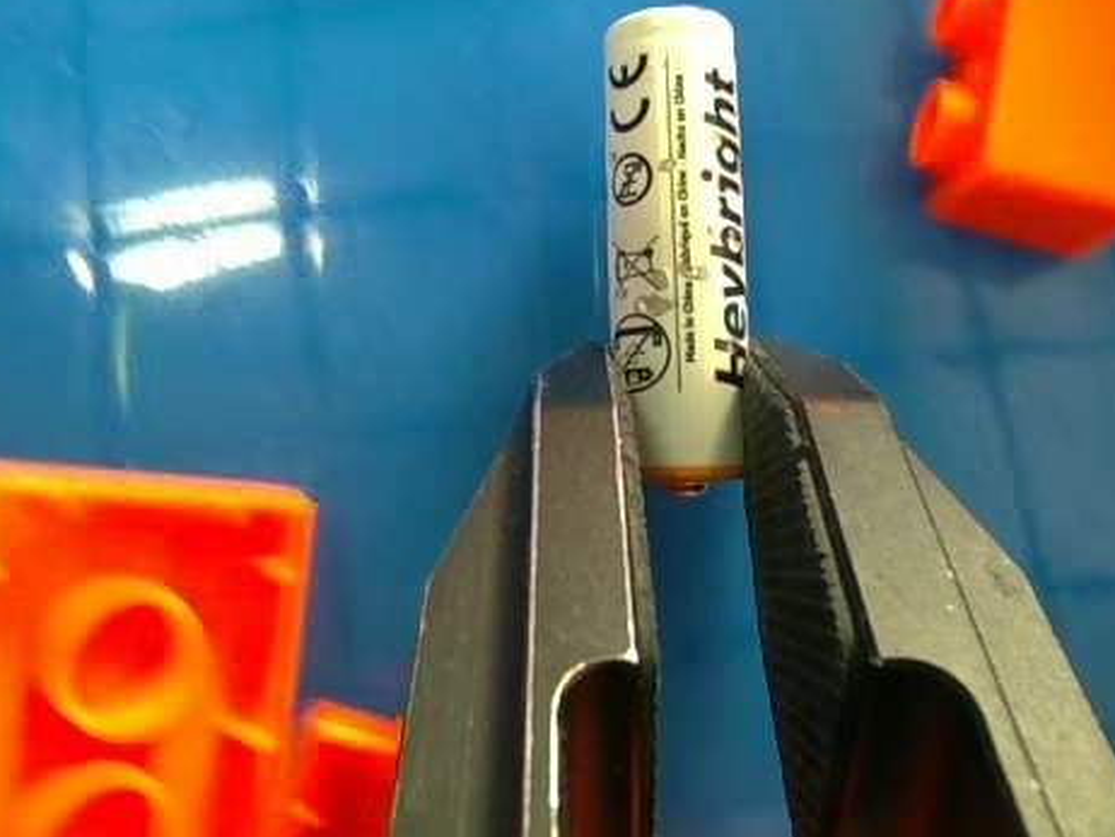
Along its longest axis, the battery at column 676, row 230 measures 1.9 in.
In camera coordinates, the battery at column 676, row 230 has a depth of 3.8 in.
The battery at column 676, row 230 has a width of 0.5 in.
